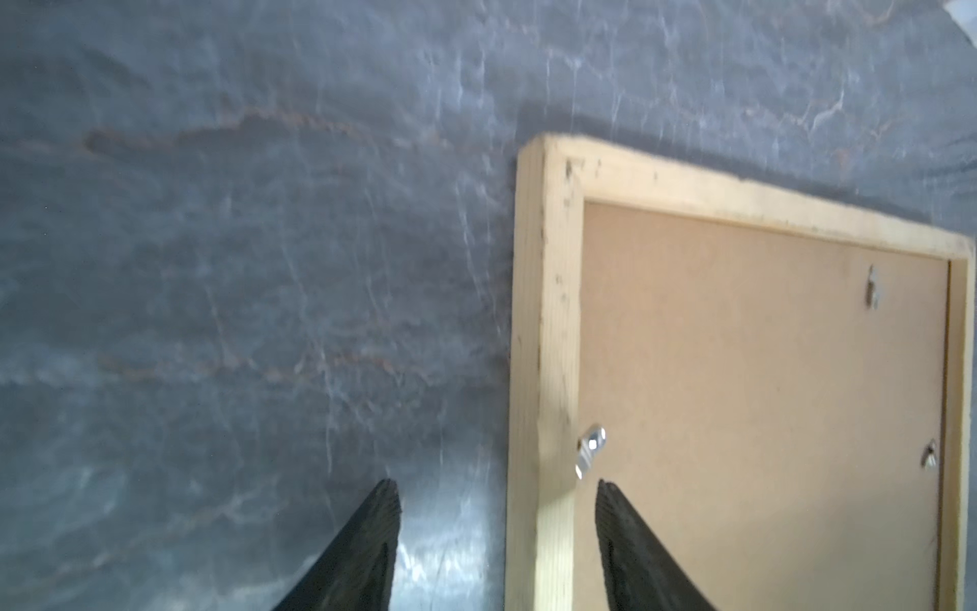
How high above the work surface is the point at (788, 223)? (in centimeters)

Its height is 1.9 cm.

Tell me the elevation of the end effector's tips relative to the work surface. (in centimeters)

I'd estimate 1.9 cm.

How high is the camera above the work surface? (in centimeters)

The camera is at 10.6 cm.

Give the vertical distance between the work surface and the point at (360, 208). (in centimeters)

It's 0.0 cm up.

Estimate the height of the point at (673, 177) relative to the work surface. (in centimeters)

It's 2.1 cm up.

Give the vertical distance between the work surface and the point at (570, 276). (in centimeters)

It's 2.0 cm up.

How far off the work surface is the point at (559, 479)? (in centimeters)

Its height is 2.0 cm.

